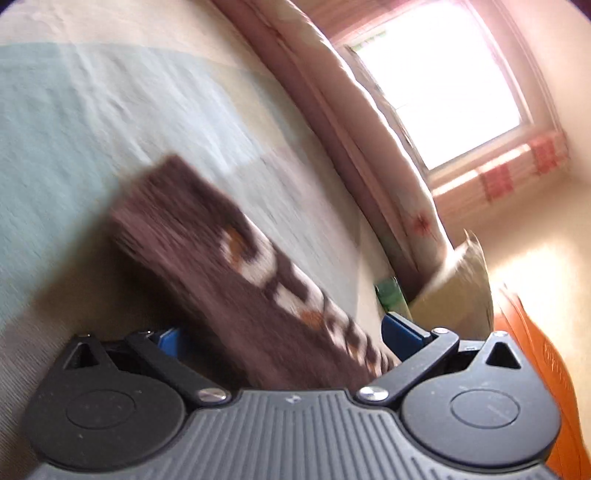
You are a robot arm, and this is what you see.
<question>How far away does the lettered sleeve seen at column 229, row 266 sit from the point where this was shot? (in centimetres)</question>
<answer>Approximately 17.2 centimetres.</answer>
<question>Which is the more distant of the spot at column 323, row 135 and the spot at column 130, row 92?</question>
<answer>The spot at column 323, row 135.</answer>
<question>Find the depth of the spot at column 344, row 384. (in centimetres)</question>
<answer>Approximately 22.0 centimetres.</answer>
